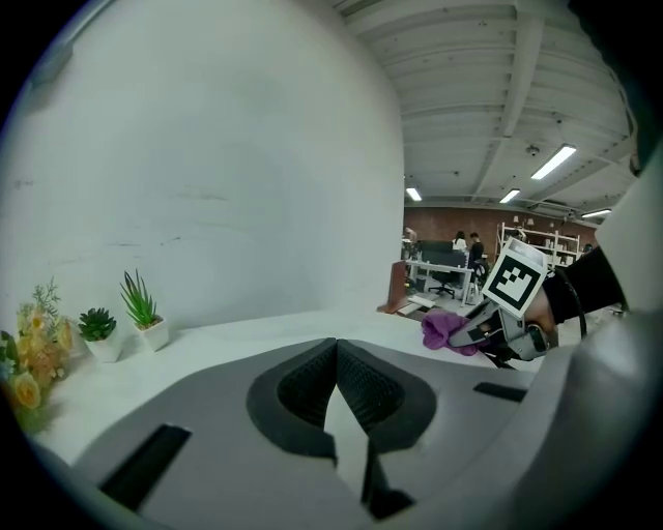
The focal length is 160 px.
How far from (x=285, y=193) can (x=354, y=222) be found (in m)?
0.377

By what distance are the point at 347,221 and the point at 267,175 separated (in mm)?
379

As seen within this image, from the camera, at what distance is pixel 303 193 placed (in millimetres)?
453

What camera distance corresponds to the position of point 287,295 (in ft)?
1.498

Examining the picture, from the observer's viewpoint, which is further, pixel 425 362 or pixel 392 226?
pixel 392 226

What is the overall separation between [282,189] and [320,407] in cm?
45.3

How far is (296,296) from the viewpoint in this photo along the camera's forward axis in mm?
486

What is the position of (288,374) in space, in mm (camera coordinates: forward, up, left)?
(63, -52, 21)

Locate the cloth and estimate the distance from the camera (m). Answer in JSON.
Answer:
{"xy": [448, 329], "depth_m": 0.221}

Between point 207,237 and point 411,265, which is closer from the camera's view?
point 207,237

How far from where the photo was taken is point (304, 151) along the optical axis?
0.426m

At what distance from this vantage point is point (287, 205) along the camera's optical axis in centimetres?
42.0

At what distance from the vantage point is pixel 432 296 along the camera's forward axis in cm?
305.5

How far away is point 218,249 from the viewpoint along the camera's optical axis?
0.296 metres

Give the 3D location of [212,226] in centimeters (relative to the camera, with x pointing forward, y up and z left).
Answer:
(28.0, 7.9, 25.6)

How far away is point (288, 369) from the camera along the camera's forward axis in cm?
6.6

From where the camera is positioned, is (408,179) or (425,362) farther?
(408,179)

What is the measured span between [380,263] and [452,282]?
3.040 m
